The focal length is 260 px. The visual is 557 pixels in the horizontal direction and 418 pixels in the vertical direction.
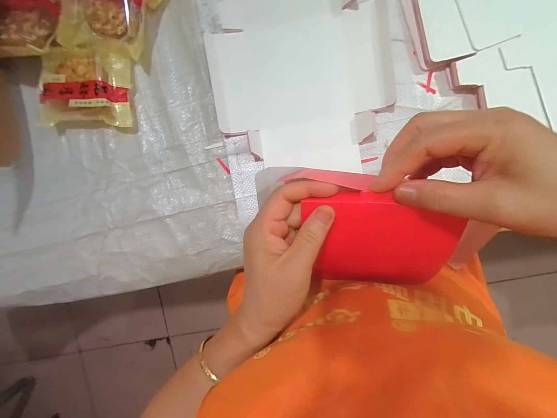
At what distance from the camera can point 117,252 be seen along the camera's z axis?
1.242ft

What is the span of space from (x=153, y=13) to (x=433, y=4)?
34.8cm

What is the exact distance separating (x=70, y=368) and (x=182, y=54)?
1.564 m

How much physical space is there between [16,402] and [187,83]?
1.619 meters

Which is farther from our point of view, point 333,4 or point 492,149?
point 333,4

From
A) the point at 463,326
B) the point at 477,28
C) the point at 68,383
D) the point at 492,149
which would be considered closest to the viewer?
the point at 492,149

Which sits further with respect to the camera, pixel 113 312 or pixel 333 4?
pixel 113 312

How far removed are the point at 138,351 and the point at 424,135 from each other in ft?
4.573

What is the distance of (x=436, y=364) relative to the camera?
0.485 feet

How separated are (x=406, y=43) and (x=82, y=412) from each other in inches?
76.25

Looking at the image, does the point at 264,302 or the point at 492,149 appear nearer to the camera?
the point at 492,149

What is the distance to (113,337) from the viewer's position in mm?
1254

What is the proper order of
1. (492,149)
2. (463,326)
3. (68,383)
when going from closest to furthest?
(492,149) < (463,326) < (68,383)

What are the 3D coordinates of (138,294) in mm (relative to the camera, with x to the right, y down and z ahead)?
(-681, 415, 1261)

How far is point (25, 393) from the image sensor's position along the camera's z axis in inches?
45.18

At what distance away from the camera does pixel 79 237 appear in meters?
0.378

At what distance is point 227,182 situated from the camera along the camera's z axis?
0.362 m

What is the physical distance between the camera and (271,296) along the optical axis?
0.203 meters

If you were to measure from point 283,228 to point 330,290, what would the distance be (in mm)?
105

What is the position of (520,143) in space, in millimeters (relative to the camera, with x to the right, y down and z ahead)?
(138, -38, 149)

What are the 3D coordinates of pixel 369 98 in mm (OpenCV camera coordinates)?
(117, -142, 334)

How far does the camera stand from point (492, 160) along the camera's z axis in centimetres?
15.7

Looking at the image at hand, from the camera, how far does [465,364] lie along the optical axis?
0.480ft
